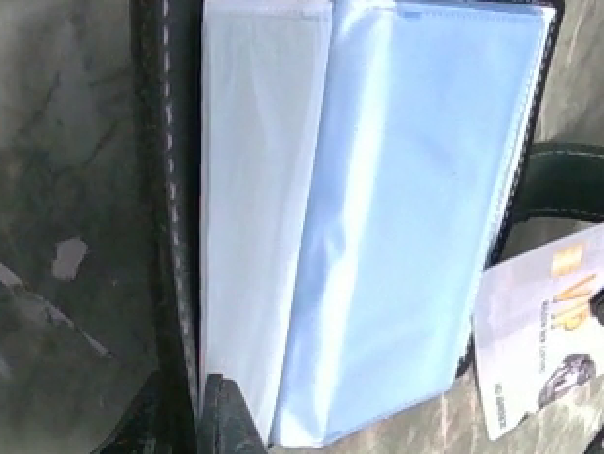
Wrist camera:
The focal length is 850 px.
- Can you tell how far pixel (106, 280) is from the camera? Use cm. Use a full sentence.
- Pixel (106, 280) is at a depth of 14.8 centimetres.
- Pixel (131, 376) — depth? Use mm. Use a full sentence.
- The camera sees pixel (131, 376) at a depth of 159 millimetres.
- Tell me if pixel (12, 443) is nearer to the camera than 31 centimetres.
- Yes.
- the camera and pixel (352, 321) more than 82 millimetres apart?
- Yes.
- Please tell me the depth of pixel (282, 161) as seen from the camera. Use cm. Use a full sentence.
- Pixel (282, 161) is at a depth of 14.8 centimetres.
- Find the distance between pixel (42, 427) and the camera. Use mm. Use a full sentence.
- From the lens, pixel (42, 427) is about 147 millimetres away.
